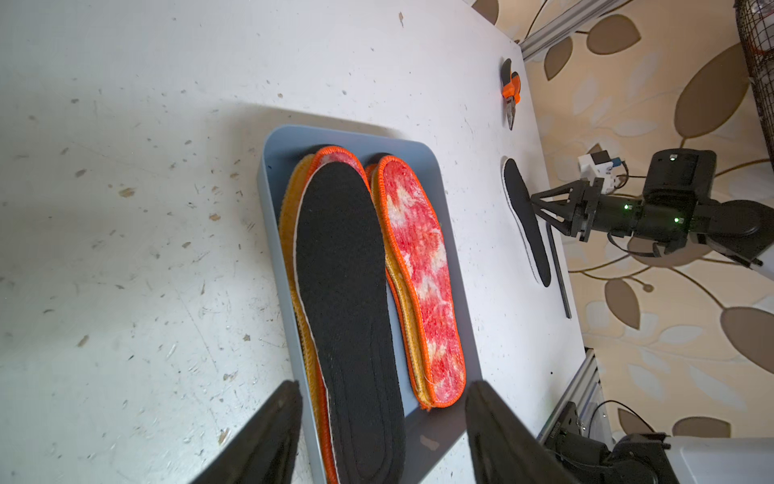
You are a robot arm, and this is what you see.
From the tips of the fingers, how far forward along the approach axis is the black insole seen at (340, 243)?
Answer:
4.6 inches
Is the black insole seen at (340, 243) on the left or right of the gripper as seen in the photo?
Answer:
Left
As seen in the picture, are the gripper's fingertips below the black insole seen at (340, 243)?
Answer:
Yes
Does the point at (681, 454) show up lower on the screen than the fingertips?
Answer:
Yes
